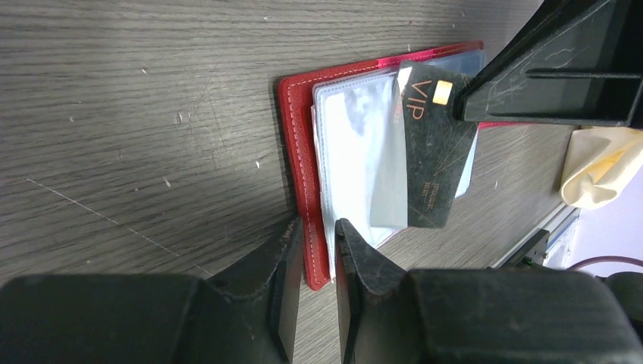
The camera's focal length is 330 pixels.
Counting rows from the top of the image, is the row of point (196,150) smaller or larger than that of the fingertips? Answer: smaller
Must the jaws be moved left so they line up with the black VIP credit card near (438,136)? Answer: no
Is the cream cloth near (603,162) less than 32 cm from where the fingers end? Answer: no
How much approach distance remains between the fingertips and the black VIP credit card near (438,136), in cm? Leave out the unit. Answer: 4.6
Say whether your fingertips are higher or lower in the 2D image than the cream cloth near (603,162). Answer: lower
